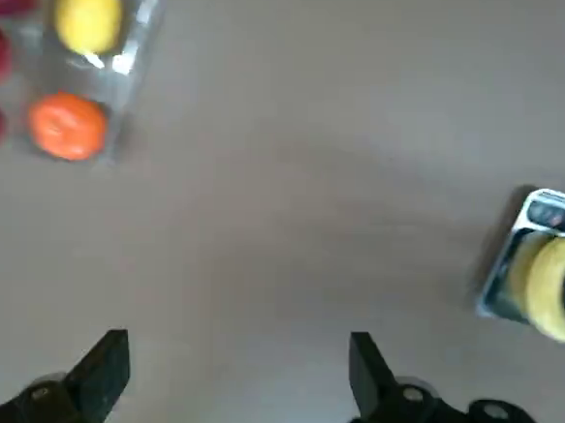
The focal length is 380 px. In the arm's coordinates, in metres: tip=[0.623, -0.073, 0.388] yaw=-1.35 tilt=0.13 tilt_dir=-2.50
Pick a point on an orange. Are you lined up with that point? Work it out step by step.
Orange: pixel (69, 123)
Where the gripper would land: (245, 185)
Error right in the picture: about -0.201 m
Error up in the picture: about 0.088 m
Picture right, in the arm's axes = (cos(yaw), sin(yaw)) = (cos(-1.35), sin(-1.35)) = (0.219, -0.976)
Picture up, in the arm's axes = (-sin(yaw), cos(yaw)) = (0.976, 0.219)
Move = error right * picture right + error up * picture up = -0.201 * (0.219, -0.976) + 0.088 * (0.976, 0.219) = (0.042, 0.215) m
New position = tip + move = (0.623, -0.073) + (0.042, 0.215) = (0.665, 0.142) m
Length of the move = sqrt(0.042^2 + 0.215^2) = 0.219 m
Lined up (within 0.02 m)? 0.219 >= 0.02, so no
